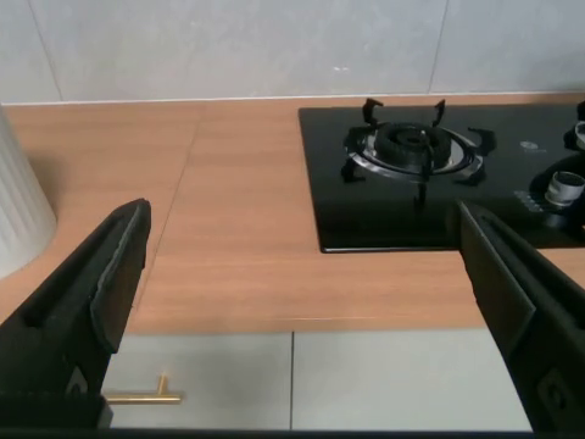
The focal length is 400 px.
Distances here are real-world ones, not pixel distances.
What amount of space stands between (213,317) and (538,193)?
45.7cm

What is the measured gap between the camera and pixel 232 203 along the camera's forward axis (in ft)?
1.70

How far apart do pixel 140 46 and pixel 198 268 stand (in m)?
0.58

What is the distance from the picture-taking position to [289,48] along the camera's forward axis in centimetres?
81.4

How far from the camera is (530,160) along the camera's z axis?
1.999 feet

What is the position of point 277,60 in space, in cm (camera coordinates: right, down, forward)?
(-3.3, -33.3, 82.9)

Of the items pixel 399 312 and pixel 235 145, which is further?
pixel 235 145

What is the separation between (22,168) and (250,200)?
0.27 metres

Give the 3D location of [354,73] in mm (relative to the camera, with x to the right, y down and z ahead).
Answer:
(131, -314, 861)

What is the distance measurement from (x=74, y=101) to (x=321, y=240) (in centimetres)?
62.3

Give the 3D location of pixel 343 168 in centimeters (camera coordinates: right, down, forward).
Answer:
(7.2, -7.3, 57.8)

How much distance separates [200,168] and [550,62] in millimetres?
807

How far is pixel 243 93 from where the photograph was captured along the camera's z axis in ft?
2.83

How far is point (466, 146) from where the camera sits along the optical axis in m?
0.63

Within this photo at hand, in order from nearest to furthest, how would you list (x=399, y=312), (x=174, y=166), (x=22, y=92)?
(x=399, y=312)
(x=174, y=166)
(x=22, y=92)

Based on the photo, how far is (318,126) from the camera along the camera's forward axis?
2.231 feet

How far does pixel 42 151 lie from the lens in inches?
23.85

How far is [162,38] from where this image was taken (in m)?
0.78

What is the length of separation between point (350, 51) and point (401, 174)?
387mm

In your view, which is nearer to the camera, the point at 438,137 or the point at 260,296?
the point at 260,296

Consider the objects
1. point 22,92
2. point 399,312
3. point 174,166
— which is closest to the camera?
point 399,312

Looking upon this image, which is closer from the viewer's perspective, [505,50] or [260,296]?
[260,296]

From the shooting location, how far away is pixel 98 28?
0.76 meters
